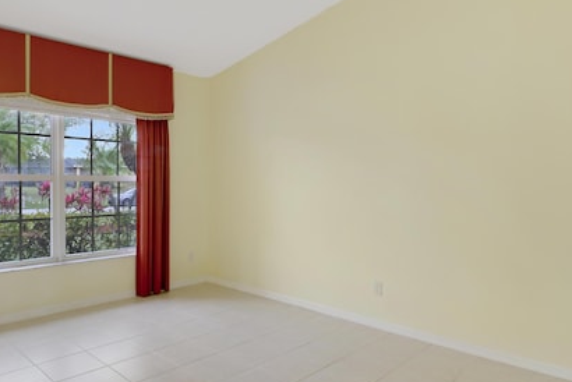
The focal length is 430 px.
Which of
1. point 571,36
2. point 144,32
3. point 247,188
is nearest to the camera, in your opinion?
point 571,36

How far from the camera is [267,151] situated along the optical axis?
4580mm

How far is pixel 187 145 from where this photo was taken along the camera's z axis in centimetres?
496

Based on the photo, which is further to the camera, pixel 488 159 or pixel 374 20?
pixel 374 20

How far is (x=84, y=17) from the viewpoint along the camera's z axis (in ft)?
11.4

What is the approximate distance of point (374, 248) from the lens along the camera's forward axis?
3.74 m

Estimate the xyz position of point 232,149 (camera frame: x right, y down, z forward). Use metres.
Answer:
(-0.64, -0.48, 4.95)

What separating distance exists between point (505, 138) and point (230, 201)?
2.95 metres

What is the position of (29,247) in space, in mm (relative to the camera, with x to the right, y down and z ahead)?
(-2387, 525, 3860)

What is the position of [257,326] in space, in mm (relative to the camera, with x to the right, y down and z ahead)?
(-254, 1170, 3682)

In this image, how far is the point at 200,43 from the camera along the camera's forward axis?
4.29m

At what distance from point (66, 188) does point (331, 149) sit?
2594 mm

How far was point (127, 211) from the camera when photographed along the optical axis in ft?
15.1

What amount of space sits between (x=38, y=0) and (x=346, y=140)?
273 cm

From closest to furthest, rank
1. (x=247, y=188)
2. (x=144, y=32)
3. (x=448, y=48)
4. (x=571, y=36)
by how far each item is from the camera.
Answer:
(x=571, y=36) < (x=448, y=48) < (x=144, y=32) < (x=247, y=188)

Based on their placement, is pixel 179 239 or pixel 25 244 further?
pixel 179 239

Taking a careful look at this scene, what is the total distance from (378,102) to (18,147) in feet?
10.6

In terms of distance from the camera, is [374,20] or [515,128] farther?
[374,20]

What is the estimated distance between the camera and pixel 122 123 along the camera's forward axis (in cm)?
449

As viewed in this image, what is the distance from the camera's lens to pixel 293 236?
14.3ft

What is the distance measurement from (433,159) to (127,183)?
10.2 ft

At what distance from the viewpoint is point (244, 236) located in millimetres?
4844

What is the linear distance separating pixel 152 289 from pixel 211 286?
28.4 inches
